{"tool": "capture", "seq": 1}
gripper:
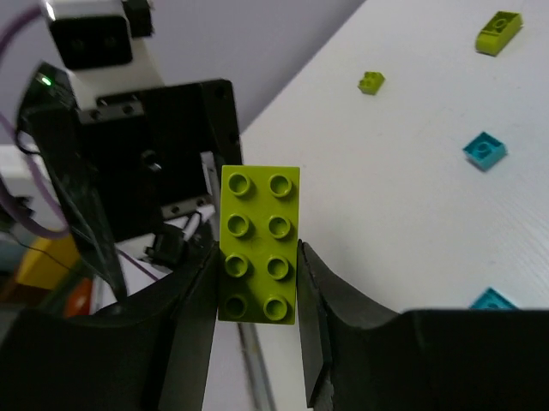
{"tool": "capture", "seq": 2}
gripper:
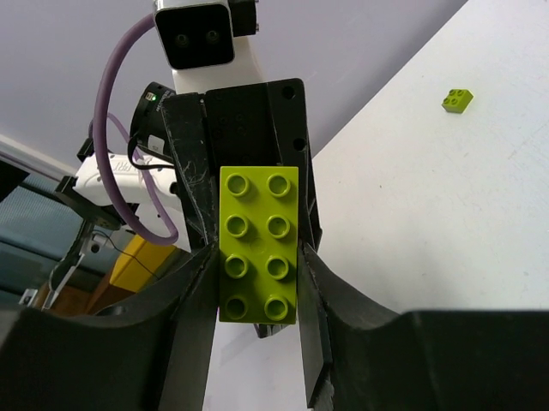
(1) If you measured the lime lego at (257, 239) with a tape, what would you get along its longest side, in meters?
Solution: 0.064
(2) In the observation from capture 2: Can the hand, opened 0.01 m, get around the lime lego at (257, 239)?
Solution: Nope.
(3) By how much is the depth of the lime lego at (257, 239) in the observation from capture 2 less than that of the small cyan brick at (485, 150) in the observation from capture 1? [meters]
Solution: 0.252
